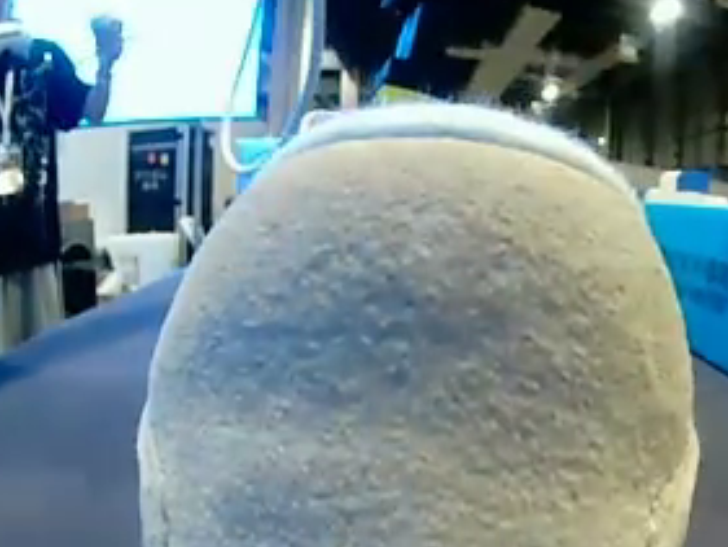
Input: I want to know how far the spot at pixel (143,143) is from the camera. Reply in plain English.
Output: It's 4.74 m away.
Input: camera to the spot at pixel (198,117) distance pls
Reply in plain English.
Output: Its depth is about 1.81 m.
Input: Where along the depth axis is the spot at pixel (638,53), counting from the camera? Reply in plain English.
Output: I'd estimate 6.22 m.
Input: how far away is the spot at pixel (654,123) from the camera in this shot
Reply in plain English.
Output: Around 6.28 m.
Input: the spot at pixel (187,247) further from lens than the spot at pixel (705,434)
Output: yep
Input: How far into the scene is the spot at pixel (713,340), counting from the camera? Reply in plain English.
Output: About 0.40 m.
